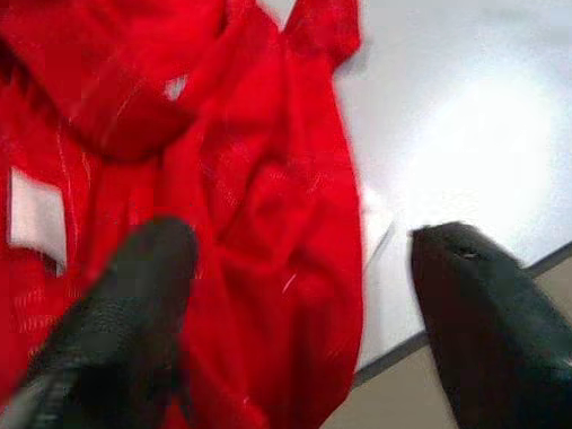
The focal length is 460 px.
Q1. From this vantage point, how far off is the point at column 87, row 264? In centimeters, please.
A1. Somewhere near 13.6 cm.

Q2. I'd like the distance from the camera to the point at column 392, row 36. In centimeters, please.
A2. The camera is 26.9 cm from the point at column 392, row 36.

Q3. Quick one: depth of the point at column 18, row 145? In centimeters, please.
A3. Close to 16.5 cm.

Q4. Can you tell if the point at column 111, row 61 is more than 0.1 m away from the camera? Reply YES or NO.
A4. YES.

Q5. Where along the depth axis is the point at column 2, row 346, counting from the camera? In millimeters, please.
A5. 118 mm or so.

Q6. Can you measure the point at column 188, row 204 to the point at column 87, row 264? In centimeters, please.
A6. Looks like 3.6 cm.

